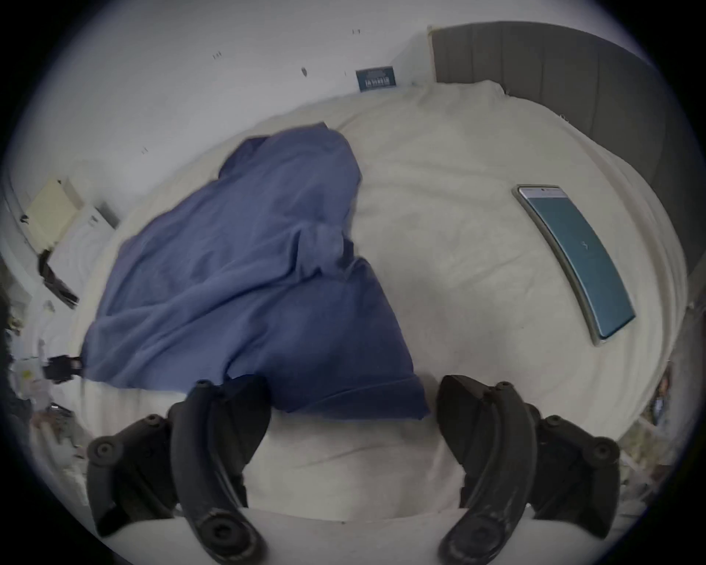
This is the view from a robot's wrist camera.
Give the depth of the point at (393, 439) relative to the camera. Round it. About 9cm
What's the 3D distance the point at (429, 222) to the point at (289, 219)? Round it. About 12cm
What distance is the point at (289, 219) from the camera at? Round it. About 17cm
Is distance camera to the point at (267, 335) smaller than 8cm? No
